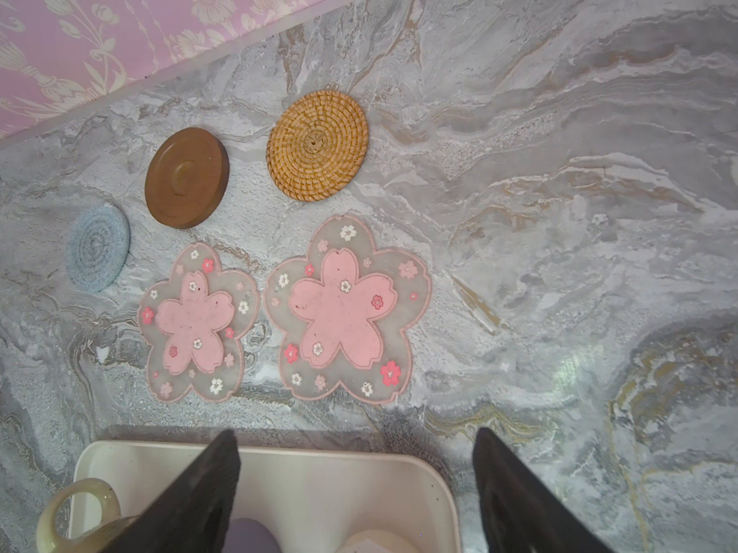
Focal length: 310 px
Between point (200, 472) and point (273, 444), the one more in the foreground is point (200, 472).
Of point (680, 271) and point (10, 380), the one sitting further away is point (10, 380).
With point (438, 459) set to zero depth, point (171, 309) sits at 9 centimeters.
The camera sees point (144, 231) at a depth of 35 centimeters.
